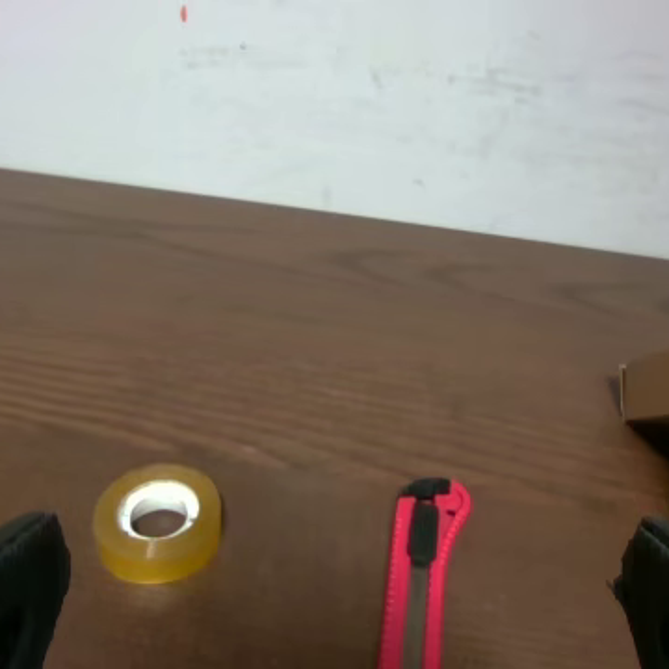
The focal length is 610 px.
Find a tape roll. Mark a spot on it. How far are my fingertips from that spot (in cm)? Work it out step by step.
Where the fingertips would meet: at (335, 549), depth ≈ 9.5 cm
Tape roll: at (160, 485), depth ≈ 28.9 cm
Forward = object depth - fingertip depth = 28.9 - 9.5 = 19.4 cm
Right of the fingertips ≈ -8.6 cm
Down from the fingertips ≈ 3.8 cm
Straight-line distance = sqrt(forward^2 + right^2 + down^2) = sqrt(19.4^2 + (-8.6)^2 + 3.8^2) = 21.6 cm
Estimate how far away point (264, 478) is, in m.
0.320
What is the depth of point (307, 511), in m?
0.305
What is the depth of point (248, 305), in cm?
45.9
